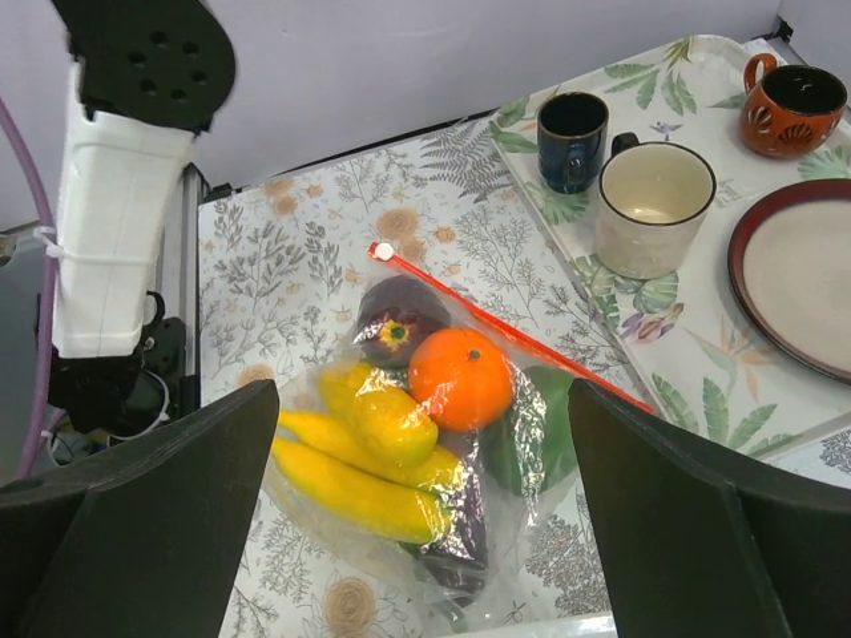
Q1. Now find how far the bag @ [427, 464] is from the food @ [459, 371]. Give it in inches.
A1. Around 2.5 in.

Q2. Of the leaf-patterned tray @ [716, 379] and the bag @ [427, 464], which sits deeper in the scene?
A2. The leaf-patterned tray.

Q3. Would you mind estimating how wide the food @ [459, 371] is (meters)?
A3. Around 0.073 m.

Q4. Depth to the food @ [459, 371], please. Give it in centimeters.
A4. Around 34.7 cm.

